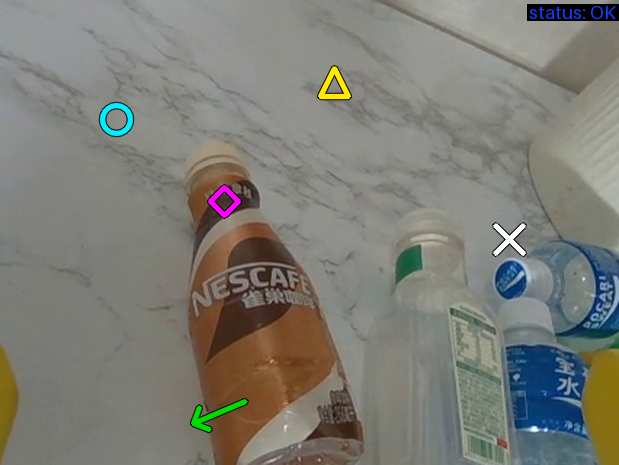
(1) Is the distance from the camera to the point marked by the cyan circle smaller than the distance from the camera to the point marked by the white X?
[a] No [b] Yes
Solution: b
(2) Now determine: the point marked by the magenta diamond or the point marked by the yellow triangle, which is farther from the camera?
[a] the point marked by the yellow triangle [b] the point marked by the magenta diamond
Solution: a
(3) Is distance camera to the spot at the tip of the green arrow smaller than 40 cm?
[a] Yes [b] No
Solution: a
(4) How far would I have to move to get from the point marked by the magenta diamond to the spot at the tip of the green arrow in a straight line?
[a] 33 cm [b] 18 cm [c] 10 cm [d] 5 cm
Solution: c
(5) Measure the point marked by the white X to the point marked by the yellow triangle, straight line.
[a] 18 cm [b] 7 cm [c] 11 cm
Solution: a
